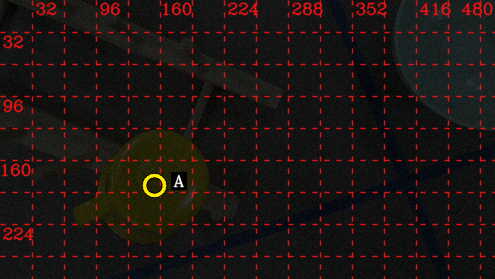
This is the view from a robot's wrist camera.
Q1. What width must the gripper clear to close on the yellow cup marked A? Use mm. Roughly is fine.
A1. roughly 64 mm

